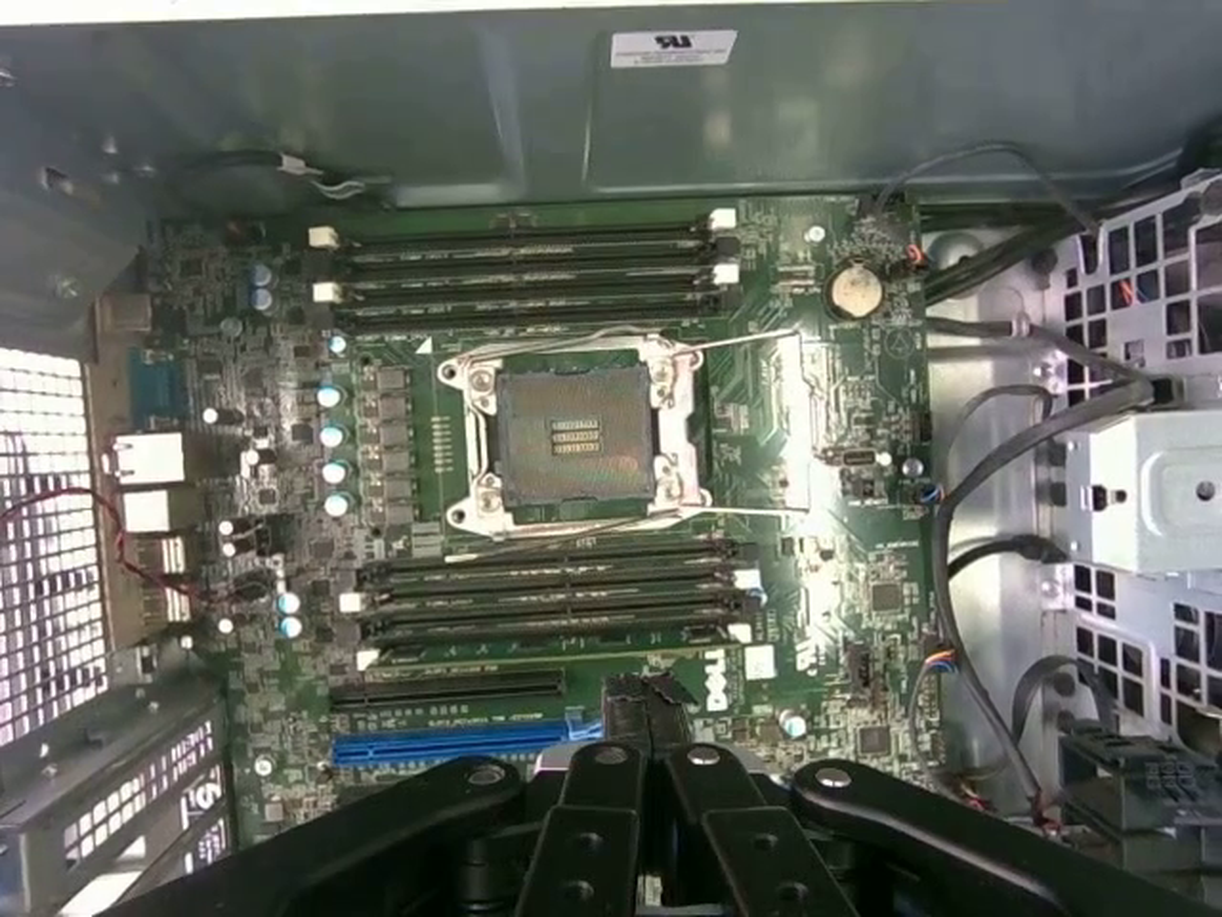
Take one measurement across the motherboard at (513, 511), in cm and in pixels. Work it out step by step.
Actual size ≈ 30.2 cm
Edges: (136, 539), (932, 481)
Size in the image = √((932 − 136)² + (539 − 481)²) = 798 px
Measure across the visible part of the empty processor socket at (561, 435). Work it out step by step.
Actual size ≈ 8.5 cm
Edges: (466, 441), (687, 429)
Size in the image = √((687 − 466)² + (441 − 429)²) = 221 px
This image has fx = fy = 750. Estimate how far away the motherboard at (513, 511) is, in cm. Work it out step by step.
Depth = focal length × actual size / size in the image = 750 × 30.2 / 798 = 28.4 cm
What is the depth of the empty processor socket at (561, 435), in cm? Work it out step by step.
Depth = focal length × actual size / size in the image = 750 × 8.5 / 221 = 28.8 cm
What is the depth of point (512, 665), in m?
0.292
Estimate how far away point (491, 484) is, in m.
0.290
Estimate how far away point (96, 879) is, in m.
0.211
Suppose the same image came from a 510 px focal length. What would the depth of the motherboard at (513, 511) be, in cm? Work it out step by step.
Depth = focal length × actual size / size in the image = 510 × 30.2 / 798 = 19.3 cm
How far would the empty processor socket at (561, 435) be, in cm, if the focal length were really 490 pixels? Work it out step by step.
Depth = focal length × actual size / size in the image = 490 × 8.5 / 221 = 18.8 cm
